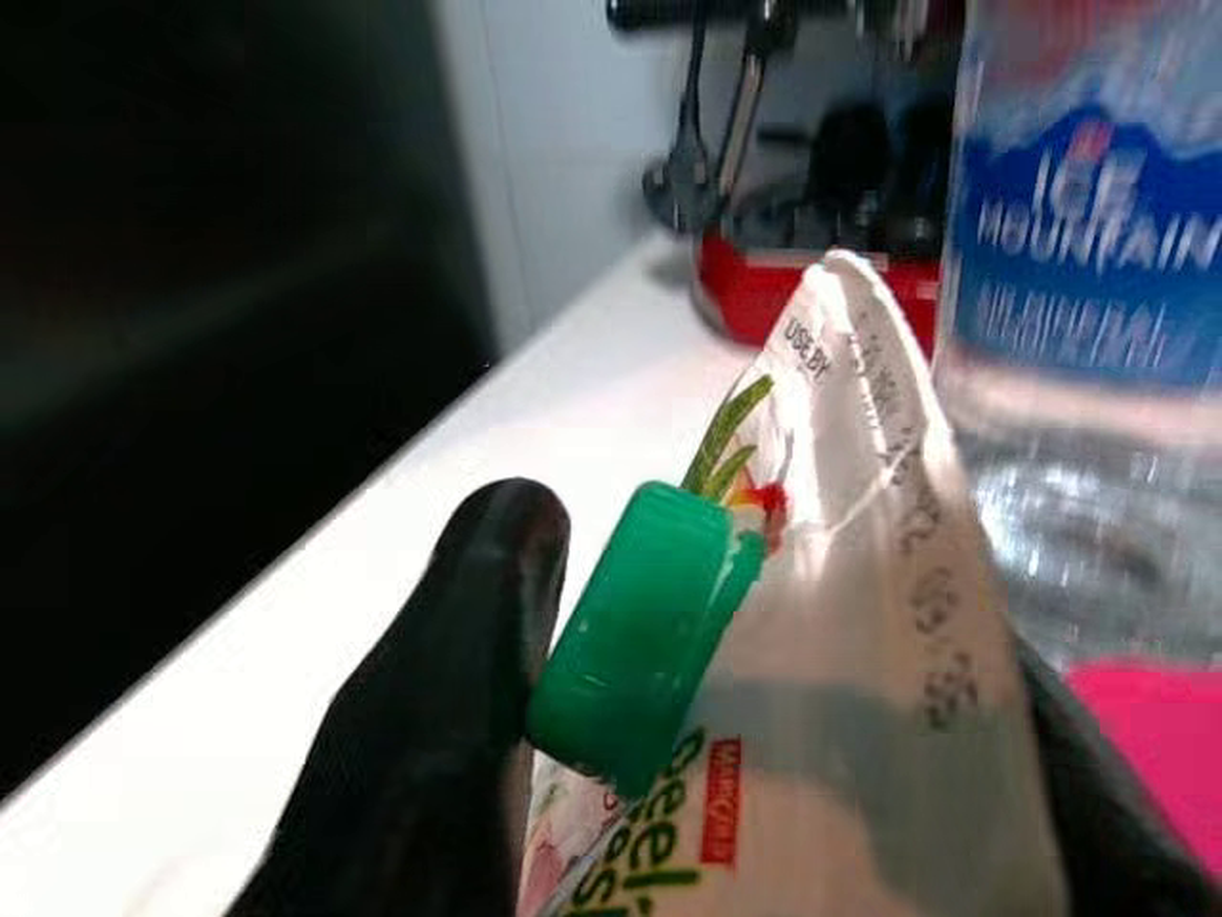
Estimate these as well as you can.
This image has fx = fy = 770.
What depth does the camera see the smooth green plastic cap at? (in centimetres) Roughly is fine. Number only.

8

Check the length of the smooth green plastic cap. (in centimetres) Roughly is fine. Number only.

3

